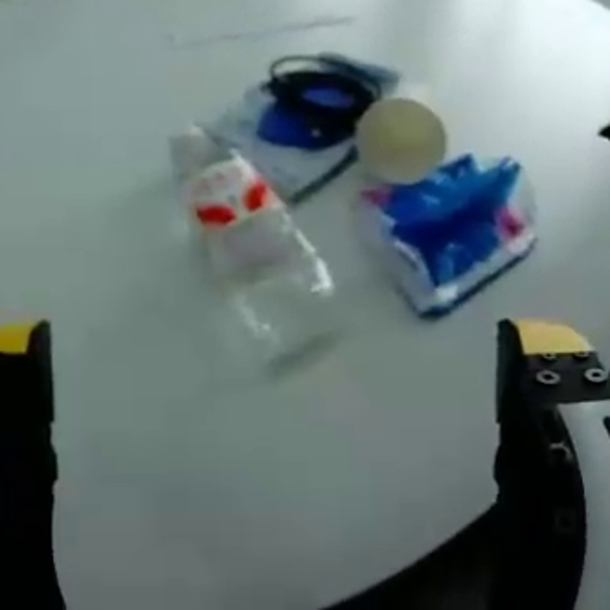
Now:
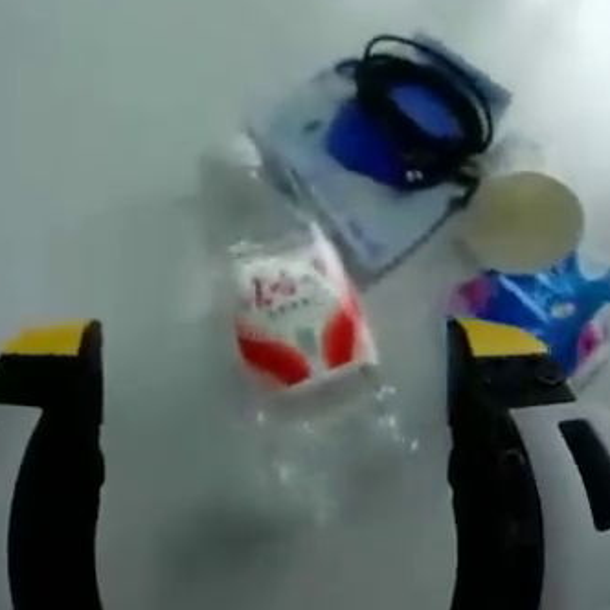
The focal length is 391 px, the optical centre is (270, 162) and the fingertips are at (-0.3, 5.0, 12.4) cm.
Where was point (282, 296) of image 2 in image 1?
[217, 182]
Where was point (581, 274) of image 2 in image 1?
[477, 170]
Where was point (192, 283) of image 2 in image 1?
[171, 229]
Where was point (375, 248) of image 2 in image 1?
[293, 178]
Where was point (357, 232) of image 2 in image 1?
[279, 171]
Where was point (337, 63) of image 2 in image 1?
[261, 84]
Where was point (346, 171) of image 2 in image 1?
[273, 145]
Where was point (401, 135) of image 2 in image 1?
[309, 114]
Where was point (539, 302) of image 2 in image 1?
[441, 197]
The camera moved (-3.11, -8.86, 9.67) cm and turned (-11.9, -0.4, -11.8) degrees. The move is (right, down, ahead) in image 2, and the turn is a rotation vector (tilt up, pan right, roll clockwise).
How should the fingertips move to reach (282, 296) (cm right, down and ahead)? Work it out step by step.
Same point in image 1: (217, 182)
Lens distortion: small
Corrected for the turn = (217, 182) rotated by (11.9, 0.4, 11.8) degrees = (224, 90)
Parallax in y = 90 - 296 = -206 px
Pixels from centre = 90 - 162 = -72 px
Depth = (focal length * move down - pixels from centre * move ahead) / parallax = (391 * (-8.86) - (-72) * 9.67) / (-206) = (-3464.26 - (-696.24)) / (-206) = -2768.02 / (-206) = 13.4 cm
Right of the camera ~ 0.5 cm
Down from the camera ~ 4.8 cm
Offset = (right, down, depth) - fingertips = (0.5, 4.8, 13.4) - (-0.3, 5.0, 12.4) = (0.8, -0.2, 1.0) cm
Between the fingers? maybe
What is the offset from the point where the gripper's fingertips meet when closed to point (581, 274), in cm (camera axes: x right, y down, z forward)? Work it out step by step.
Same point in image 1: (477, 170)
Lens distortion: too large to triangulate
Depth by eye ~ 19.1 cm
Right of the camera ~ 20.8 cm
Down from the camera ~ 7.5 cm
Offset = (right, down, depth) - fingertips = (20.8, 7.5, 19.1) - (-0.3, 5.0, 12.4) = (21.1, 2.5, 6.7) cm
Between the fingers? no
